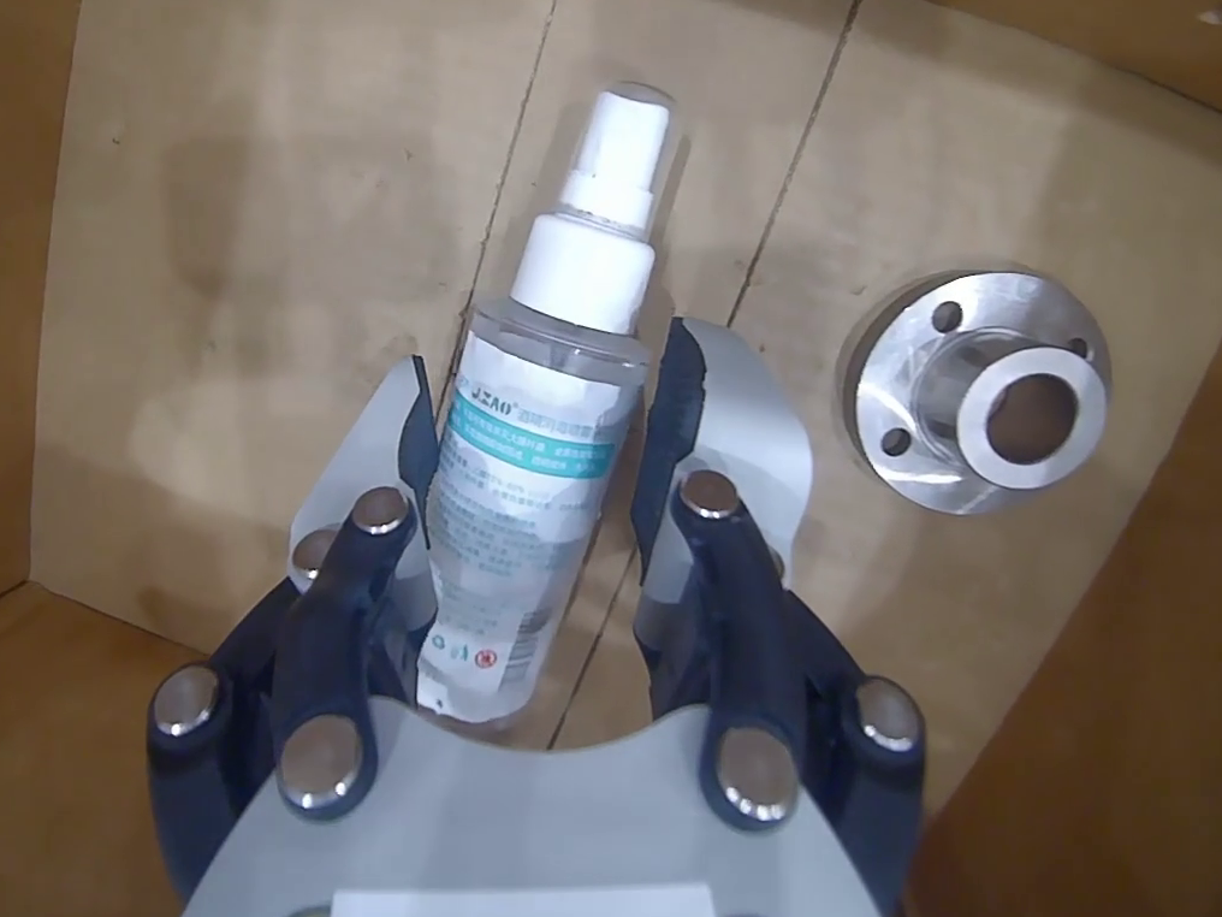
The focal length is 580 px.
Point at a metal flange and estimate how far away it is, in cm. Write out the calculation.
Pixel: (901, 356)
Endpoints: (852, 443), (1101, 330)
Span in the image = √((1101 - 852)² + (443 - 330)²) = 273 px
Real span ≈ 6.0 cm
Distance from the camera = focal length × real span / span in the image = 580 × 6.0 / 273 = 12.7 cm
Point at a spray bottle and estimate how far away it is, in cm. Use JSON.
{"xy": [582, 261], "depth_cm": 10.7}
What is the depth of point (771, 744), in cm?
5.7
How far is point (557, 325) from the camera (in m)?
0.107
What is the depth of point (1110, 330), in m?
0.125
